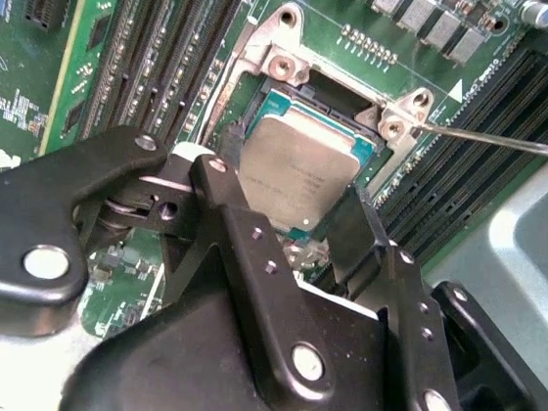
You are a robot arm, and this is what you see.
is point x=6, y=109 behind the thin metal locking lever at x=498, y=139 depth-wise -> yep
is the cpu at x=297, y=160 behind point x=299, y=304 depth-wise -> yep
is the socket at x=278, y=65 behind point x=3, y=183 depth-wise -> yep
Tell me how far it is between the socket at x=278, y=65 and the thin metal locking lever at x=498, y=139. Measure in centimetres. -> The direct distance between the socket at x=278, y=65 and the thin metal locking lever at x=498, y=139 works out to 7.0 cm.
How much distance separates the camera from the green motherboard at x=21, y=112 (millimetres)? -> The green motherboard at x=21, y=112 lies at roughly 137 mm from the camera.
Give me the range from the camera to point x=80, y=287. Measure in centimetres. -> Point x=80, y=287 is at a depth of 6.0 cm.
